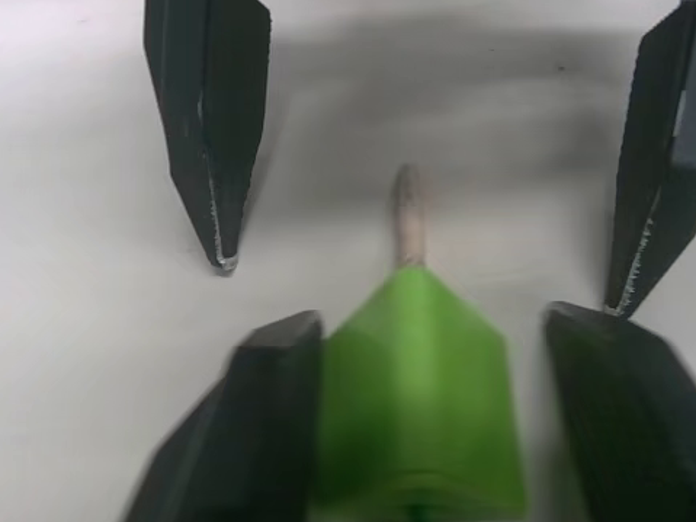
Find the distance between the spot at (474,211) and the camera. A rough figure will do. Approx. 11 cm.
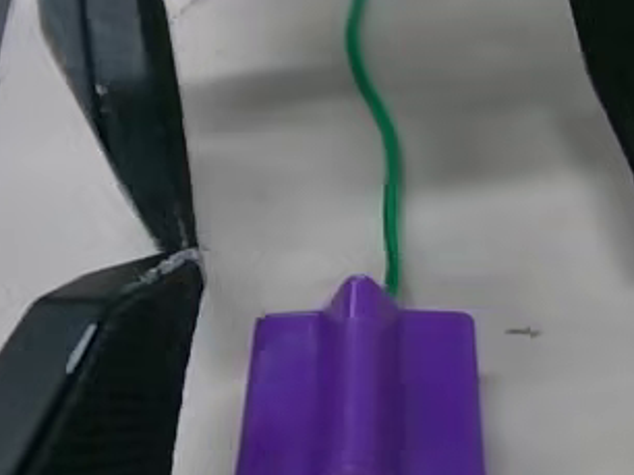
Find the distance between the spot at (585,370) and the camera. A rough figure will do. Approx. 13 cm.
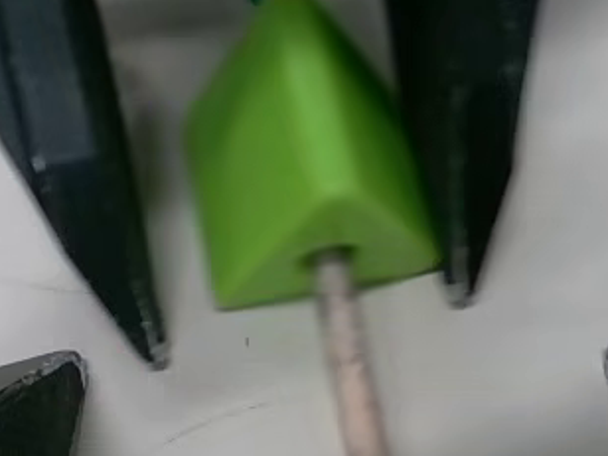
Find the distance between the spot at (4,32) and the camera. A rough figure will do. Approx. 9 cm.
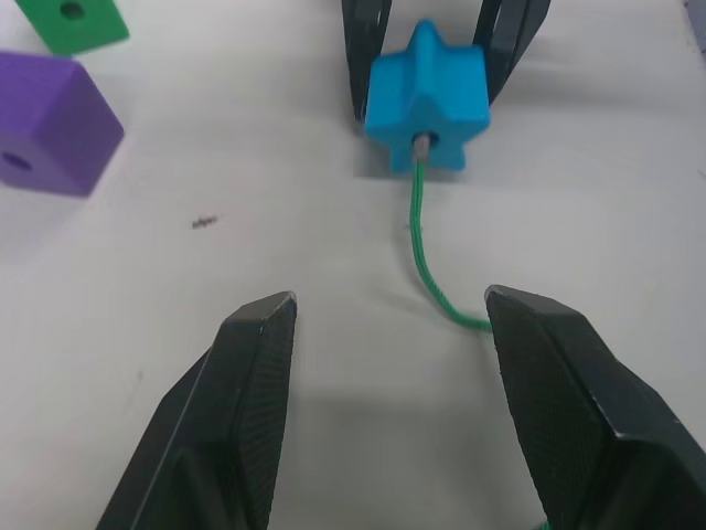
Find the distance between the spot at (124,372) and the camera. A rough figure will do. Approx. 11 cm.
